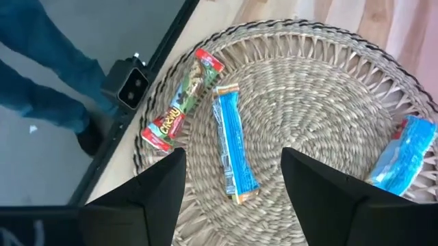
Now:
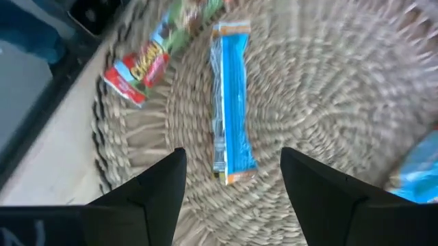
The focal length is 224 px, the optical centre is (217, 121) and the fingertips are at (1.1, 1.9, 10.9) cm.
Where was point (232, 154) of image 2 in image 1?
[239, 178]
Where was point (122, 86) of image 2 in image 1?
[154, 140]
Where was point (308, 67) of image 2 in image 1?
[286, 108]
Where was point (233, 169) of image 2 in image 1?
[241, 190]
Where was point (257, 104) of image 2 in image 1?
[253, 140]
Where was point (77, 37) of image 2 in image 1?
[120, 111]
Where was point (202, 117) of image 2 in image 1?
[213, 155]
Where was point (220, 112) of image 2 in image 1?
[225, 148]
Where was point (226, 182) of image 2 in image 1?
[237, 202]
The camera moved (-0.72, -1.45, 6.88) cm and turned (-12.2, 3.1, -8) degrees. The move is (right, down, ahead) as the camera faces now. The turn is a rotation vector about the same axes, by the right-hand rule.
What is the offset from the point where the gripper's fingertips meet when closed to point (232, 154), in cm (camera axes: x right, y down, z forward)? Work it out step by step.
Same point in image 1: (239, 178)
Lens distortion: small
Without the rotation = (239, 178) rotated by (12.2, -3.1, 8) degrees = (222, 131)
Disparity in y = 131 − 154 = -23 px
Pixels from centre = 131 − 121 = 10 px
Depth = (focal length × move down − pixels from centre × move ahead) / disparity = (224 × (-1.45) − 10 × 6.88) / (-23) = (-324.8 − 68.8) / (-23) = -393.6 / (-23) = 17.1 cm
Right of the camera = (x − centre x) × depth / focal length = (232 − 217) × 17.1 / 224 = 1.1 cm
Down from the camera = (y − centre y) × depth / focal length = (154 − 121) × 17.1 / 224 = 2.5 cm
Offset = (right, down, depth) − fingertips = (1.1, 2.5, 17.1) − (1.1, 1.9, 10.9) = (0.0, 0.6, 6.2) cm
Between the fingers? no
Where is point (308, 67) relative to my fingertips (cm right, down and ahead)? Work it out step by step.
Same point in image 1: (286, 108)
Lens distortion: small
Without the rotation = (286, 108) rotated by (12.2, -3.1, 8) degrees = (279, 69)
Disparity in x = 279 − 308 = -29 px
Pixels from centre = 279 − 217 = 62 px
Depth = (focal length × move right − pixels from centre × move ahead) / disparity = (224 × (-0.72) − 62 × 6.88) / (-29) = (-161.28 − 426.56) / (-29) = -587.84 / (-29) = 20.3 cm
Right of the camera ≈ 8.4 cm
Down from the camera ≈ -4.9 cm
Offset = (right, down, depth) − fingertips = (8.4, -4.9, 20.3) − (1.1, 1.9, 10.9) = (7.3, -6.8, 9.4) cm
Between the fingers? no
